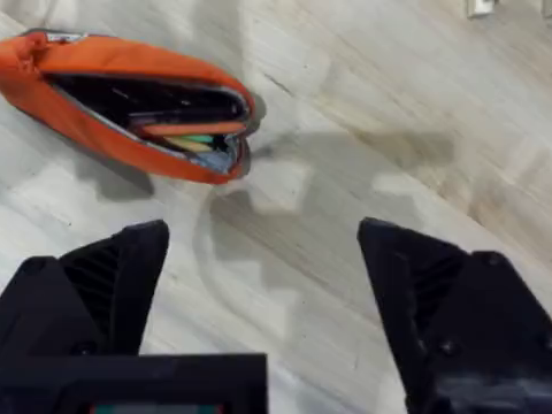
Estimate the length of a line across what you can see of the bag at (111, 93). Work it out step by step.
Real size ≈ 9.1 cm
Endpoints: (95, 150), (128, 40)
Size in pixels = √((128 - 95)² + (150 - 40)²) = 115 px
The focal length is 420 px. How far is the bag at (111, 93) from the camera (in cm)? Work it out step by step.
Distance from the camera = focal length × real size / size in pixels = 420 × 9.1 / 115 = 33.2 cm
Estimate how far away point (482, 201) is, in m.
0.395
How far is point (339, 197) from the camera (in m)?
0.400
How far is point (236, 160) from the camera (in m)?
0.358
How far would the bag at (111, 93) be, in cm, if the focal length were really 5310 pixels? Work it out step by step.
Distance from the camera = focal length × real size / size in pixels = 5310 × 9.1 / 115 = 420.2 cm
